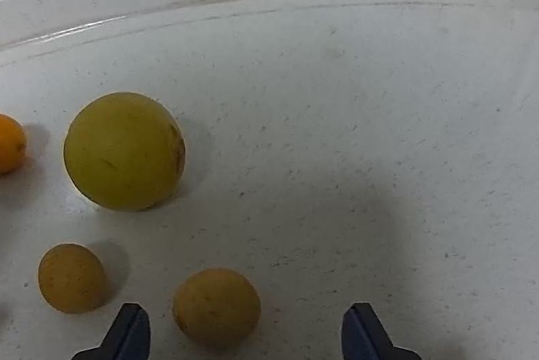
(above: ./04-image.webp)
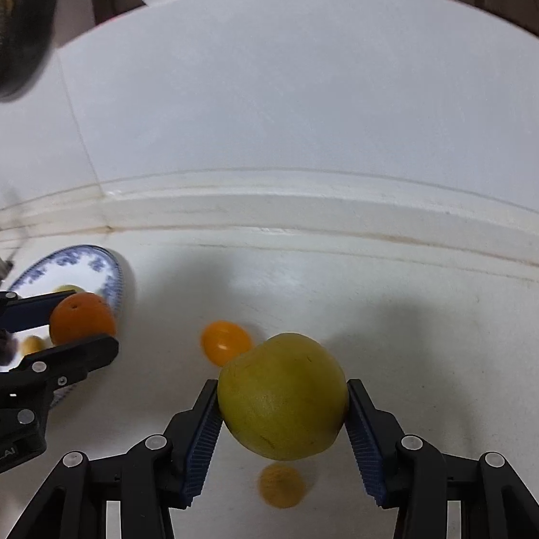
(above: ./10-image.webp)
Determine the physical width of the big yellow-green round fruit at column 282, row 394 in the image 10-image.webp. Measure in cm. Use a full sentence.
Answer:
The real-world width of the big yellow-green round fruit at column 282, row 394 in the image 10-image.webp is close to 4.6 centimetres.
